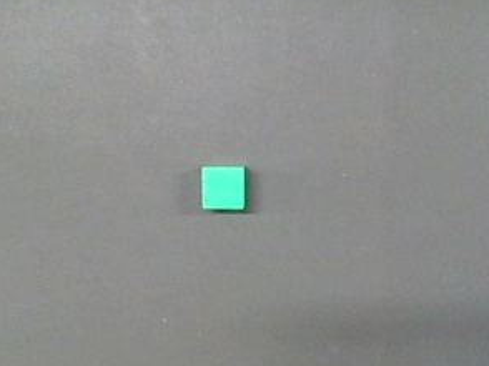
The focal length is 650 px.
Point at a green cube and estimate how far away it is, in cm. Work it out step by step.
Location: (223, 183)
Edges: (202, 188), (245, 188)
Apparent size = 245 - 202 = 43 px
Physical size ≈ 3.7 cm
Distance = focal length · physical size / apparent size = 650 · 3.7 / 43 = 55.9 cm
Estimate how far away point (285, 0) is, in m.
0.552
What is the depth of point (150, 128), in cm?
57.1
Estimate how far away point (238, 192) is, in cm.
55.2
